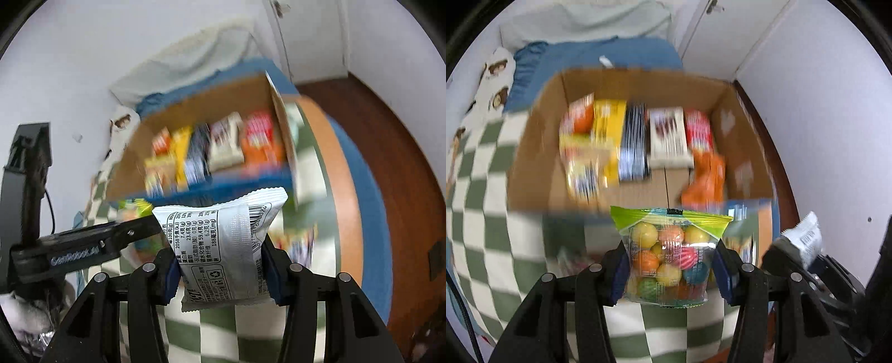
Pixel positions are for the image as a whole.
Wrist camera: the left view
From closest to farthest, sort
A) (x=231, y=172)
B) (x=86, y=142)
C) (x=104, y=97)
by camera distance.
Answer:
(x=231, y=172), (x=86, y=142), (x=104, y=97)

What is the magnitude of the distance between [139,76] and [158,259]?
5.829 ft

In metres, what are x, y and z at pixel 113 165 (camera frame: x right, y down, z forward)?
(-0.399, -0.090, 0.539)

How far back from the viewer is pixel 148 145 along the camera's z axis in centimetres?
39.9

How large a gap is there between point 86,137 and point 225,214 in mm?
1484

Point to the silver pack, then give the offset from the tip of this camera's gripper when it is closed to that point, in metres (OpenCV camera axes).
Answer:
(223,248), offset (-0.001, -0.006, -0.044)

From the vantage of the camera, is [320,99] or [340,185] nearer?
[340,185]

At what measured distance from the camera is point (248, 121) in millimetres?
354

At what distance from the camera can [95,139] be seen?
109.7 cm

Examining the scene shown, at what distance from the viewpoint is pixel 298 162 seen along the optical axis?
25.9 centimetres

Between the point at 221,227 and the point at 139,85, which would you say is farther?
the point at 139,85

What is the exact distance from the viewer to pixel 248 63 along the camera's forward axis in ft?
3.879

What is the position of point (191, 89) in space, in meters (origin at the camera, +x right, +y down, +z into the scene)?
(-0.259, -0.850, 1.280)

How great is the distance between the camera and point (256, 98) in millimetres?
327

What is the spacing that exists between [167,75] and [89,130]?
852 millimetres

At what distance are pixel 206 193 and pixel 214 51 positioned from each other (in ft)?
5.002

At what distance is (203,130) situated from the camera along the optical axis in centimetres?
35.8

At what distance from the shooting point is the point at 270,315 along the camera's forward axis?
0.195m
